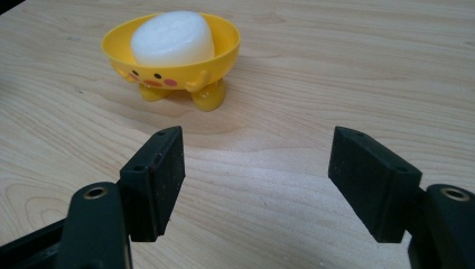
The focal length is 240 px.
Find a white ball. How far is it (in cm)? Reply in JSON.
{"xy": [171, 39], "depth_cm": 18.1}
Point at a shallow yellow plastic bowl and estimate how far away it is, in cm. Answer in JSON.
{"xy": [196, 77], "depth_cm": 18.2}
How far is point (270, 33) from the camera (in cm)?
27.7
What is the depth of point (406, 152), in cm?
16.8
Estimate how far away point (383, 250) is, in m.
0.137
